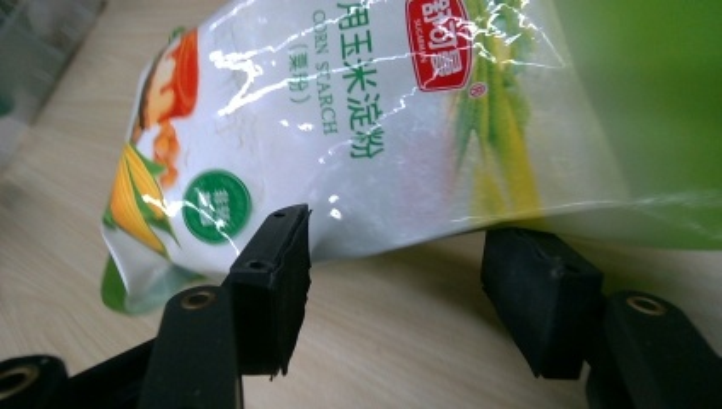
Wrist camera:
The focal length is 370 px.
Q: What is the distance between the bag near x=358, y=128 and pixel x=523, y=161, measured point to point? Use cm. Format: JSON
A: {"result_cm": 4.6}
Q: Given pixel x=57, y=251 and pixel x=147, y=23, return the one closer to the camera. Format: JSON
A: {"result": "pixel x=57, y=251"}
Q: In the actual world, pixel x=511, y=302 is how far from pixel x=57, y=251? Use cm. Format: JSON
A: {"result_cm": 29.2}
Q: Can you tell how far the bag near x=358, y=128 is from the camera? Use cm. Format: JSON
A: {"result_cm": 10.7}
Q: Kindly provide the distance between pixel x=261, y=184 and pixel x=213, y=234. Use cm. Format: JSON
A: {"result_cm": 2.5}
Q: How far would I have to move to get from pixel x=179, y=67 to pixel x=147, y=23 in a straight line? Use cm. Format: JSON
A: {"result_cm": 23.7}
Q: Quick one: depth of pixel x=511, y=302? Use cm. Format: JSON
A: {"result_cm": 8.2}
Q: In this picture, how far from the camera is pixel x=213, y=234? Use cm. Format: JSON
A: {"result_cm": 12.7}
